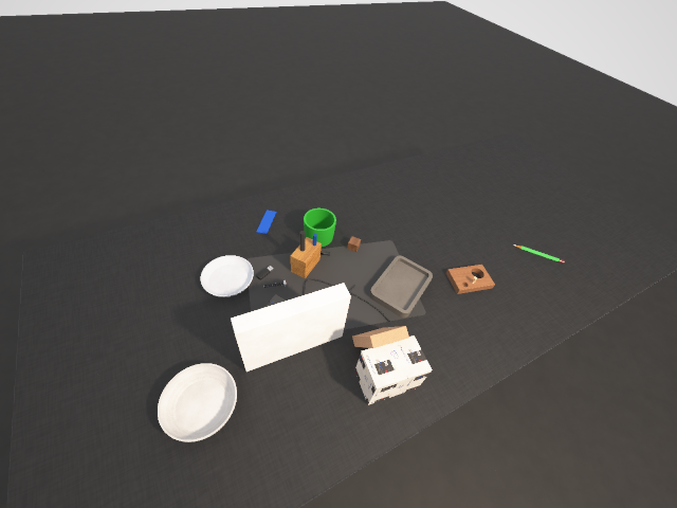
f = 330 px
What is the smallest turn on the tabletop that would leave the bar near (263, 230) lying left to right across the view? 80°
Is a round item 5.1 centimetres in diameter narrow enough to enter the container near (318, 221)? yes
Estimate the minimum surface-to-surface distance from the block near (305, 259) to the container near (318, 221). 2.6 centimetres
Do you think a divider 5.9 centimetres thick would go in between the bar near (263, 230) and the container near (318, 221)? yes
